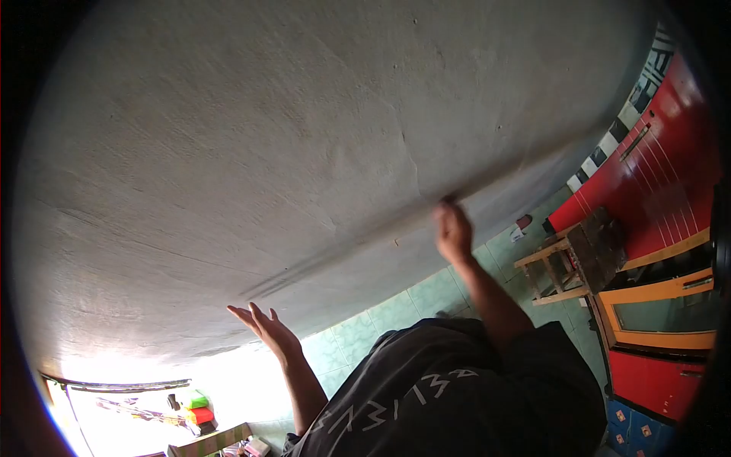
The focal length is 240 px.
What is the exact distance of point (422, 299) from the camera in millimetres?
1413

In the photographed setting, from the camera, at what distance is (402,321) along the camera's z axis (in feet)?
4.579

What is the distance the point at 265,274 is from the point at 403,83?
378 mm

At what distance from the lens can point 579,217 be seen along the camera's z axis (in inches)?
31.65

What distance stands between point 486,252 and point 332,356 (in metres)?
1.239

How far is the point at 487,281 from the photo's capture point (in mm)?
419

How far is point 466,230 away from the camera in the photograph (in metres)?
0.461

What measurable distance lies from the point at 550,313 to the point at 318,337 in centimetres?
156.9

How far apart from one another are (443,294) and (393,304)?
32.3 centimetres

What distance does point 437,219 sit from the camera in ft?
1.559

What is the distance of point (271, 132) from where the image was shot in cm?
17.0

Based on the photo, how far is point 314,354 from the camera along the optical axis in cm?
153.4

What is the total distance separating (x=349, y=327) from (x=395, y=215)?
124.9 cm

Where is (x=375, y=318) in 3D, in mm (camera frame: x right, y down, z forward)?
(36, 524, 1442)

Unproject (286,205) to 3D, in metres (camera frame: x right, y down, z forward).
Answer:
(-0.100, -0.037, 0.264)

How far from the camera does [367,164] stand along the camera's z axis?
0.272 m

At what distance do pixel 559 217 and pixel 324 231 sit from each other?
1.292m

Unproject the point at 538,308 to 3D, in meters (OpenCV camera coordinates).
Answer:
(1.035, 0.436, 1.122)
